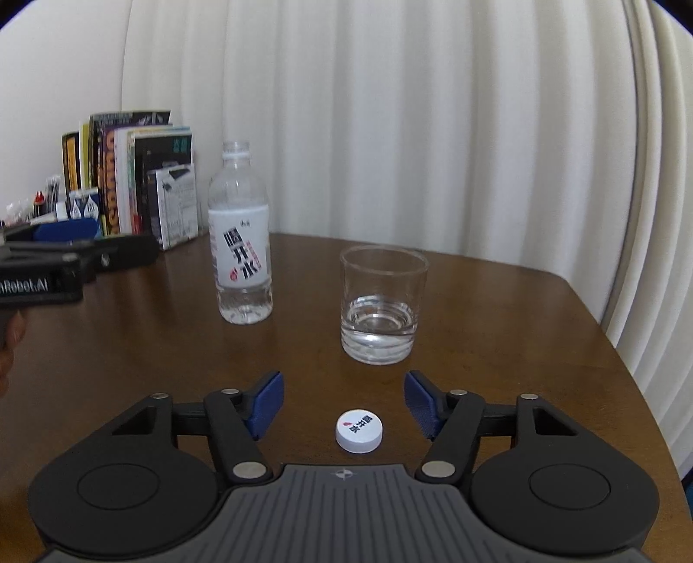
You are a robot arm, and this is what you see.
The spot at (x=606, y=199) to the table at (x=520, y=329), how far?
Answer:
38.9 cm
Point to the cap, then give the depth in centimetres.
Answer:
(x=359, y=429), 18.6 cm
